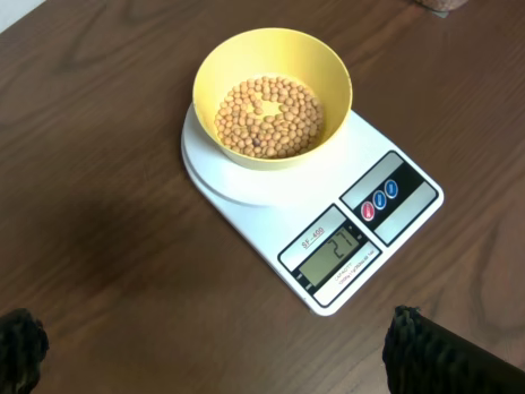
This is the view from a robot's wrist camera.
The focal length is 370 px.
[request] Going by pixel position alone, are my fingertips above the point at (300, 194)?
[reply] No.
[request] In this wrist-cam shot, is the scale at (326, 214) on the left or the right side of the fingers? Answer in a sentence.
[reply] The answer is right.
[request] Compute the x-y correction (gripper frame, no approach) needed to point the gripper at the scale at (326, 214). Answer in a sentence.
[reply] The alignment correction needed for the scale at (326, 214) in the gripper's own frame is 9.0 centimetres right and 7.0 centimetres down.
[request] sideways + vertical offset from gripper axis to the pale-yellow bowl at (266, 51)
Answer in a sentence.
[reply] Move the gripper 4.1 centimetres right and 5.1 centimetres up.
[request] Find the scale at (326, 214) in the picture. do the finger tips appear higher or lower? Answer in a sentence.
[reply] In the picture, the finger tips appear lower than the scale at (326, 214).
